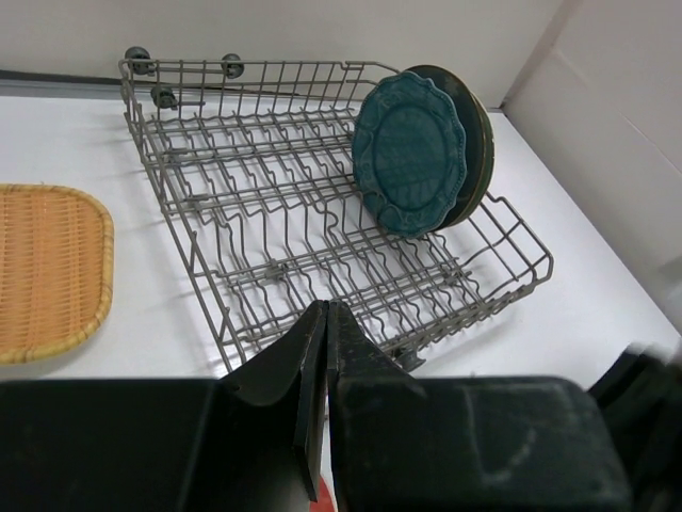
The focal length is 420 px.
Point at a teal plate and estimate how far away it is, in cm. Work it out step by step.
Pixel: (408, 146)
Edge pixels: (406, 71), (411, 237)
Size in pixels = √((411 − 406)² + (237 − 71)²) = 166 px
True size ≈ 20.2 cm
Distance from the camera = focal length × true size ÷ size in pixels = 420 × 20.2 ÷ 166 = 51.1 cm
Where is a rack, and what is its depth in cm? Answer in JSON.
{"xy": [242, 141], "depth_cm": 60.7}
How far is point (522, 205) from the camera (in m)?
0.76
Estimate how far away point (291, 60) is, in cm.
67.8
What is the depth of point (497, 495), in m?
0.03
